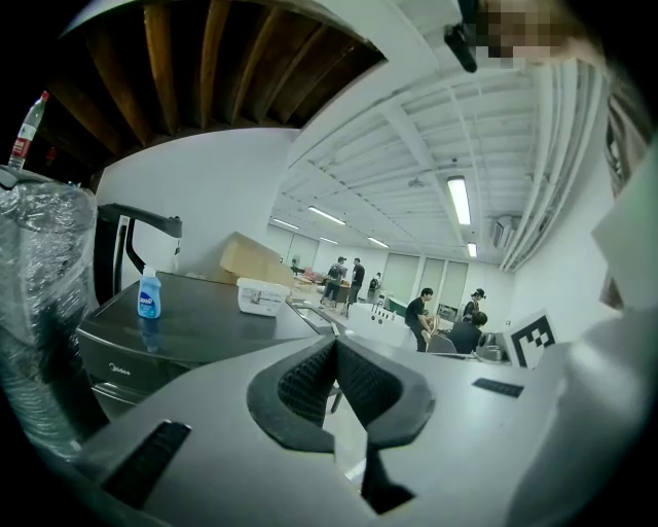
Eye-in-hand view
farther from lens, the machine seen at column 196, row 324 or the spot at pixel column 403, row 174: The spot at pixel column 403, row 174.
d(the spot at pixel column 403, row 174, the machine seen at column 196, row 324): 264 centimetres.
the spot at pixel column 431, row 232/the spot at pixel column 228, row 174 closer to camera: The spot at pixel column 228, row 174.
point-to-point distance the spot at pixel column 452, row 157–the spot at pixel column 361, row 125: 112 centimetres.
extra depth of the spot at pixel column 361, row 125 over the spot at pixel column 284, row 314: 86 centimetres.
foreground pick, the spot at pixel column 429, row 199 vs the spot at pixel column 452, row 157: The spot at pixel column 452, row 157.
